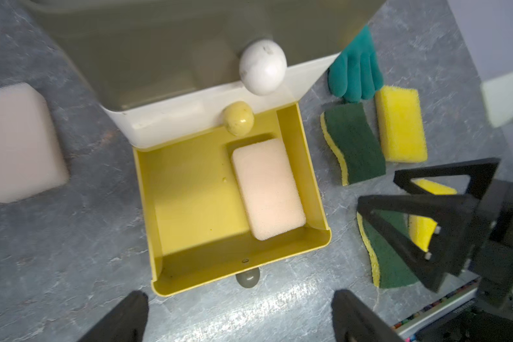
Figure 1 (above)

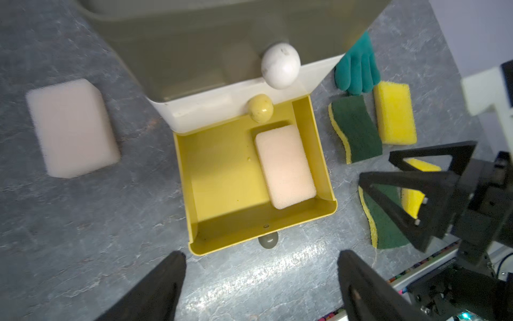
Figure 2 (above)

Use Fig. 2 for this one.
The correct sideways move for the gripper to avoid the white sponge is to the right.
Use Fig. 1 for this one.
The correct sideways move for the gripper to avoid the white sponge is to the right.
